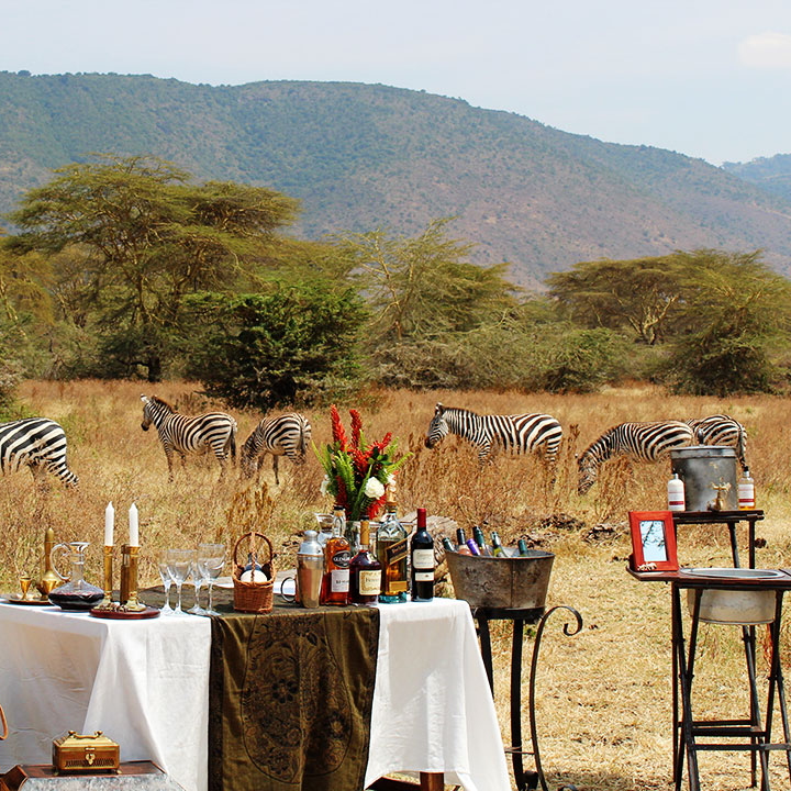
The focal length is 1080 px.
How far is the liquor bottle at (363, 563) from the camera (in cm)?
382.4
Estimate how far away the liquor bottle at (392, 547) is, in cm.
392.4
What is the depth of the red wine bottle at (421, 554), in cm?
392.6
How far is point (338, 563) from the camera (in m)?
3.834
